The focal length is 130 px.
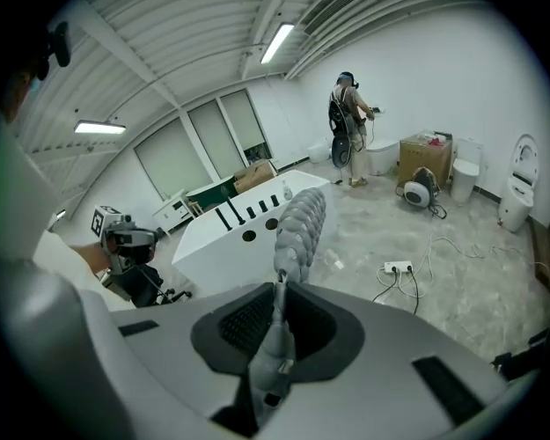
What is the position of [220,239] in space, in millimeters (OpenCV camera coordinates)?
(-410, 148, 957)

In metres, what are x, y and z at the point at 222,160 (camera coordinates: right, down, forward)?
(-1.503, -1.678, 3.461)

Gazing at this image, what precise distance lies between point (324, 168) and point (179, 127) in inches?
150.45

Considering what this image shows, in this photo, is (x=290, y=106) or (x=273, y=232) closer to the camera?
(x=273, y=232)

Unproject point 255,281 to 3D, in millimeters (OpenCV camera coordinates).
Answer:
(-189, 589, 1209)

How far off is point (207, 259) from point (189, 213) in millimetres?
2781

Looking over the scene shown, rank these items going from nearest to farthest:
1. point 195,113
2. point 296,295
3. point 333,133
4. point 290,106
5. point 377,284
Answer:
point 296,295
point 377,284
point 333,133
point 195,113
point 290,106

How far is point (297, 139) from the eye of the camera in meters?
3.622

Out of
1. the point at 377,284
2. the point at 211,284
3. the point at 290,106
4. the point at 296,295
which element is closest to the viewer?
the point at 296,295

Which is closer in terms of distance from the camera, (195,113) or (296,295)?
(296,295)

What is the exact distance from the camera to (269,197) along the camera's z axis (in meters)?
1.226

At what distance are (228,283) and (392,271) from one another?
1.411 m

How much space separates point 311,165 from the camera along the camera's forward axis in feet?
11.100

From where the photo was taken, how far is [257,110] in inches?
118.71

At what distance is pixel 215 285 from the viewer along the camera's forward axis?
1.151 metres

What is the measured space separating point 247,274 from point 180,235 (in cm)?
259.8

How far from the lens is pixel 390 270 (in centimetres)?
75.8

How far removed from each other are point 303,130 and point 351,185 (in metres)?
2.772

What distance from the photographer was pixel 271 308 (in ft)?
0.329

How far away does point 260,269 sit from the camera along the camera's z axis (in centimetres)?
122.9

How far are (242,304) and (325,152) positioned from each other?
150.79 inches

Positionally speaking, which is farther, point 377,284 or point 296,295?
point 377,284

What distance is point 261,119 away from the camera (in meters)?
3.155
